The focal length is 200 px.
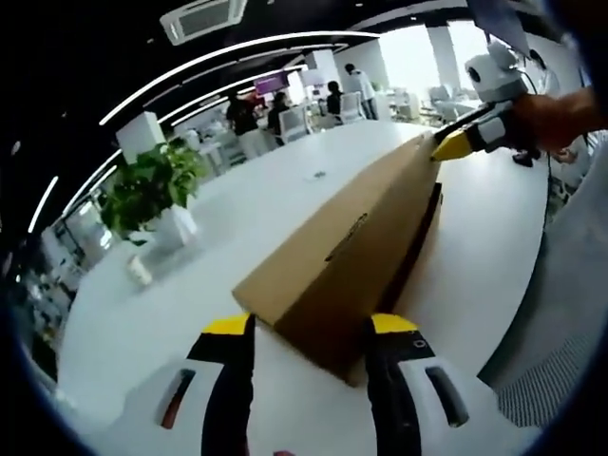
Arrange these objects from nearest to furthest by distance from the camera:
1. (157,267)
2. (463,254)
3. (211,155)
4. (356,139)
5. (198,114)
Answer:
(463,254) < (157,267) < (356,139) < (211,155) < (198,114)

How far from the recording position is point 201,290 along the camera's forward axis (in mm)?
348

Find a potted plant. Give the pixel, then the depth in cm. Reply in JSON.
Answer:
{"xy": [152, 189], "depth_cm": 37.6}

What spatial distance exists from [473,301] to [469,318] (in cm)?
2.7

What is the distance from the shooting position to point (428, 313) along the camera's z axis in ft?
0.670

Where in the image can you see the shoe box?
[332,256]

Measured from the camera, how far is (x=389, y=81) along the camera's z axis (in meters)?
4.043

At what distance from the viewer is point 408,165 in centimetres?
15.1

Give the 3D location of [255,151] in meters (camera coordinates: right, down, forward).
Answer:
(-0.823, -1.112, 2.744)

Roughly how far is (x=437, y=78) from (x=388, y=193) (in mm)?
5481

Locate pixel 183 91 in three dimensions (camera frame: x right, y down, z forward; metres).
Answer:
(-3.468, -3.691, 3.725)

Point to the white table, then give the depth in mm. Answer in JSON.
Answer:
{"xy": [286, 189], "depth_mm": 592}

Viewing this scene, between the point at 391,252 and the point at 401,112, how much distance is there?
5109mm

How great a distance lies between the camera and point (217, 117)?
5.024 metres

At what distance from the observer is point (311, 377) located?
0.187 meters

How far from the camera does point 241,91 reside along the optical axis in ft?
15.484

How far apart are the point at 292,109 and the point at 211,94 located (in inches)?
155.09

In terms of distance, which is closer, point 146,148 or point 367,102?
point 367,102

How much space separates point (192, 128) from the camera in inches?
189.61

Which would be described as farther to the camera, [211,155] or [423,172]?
[211,155]
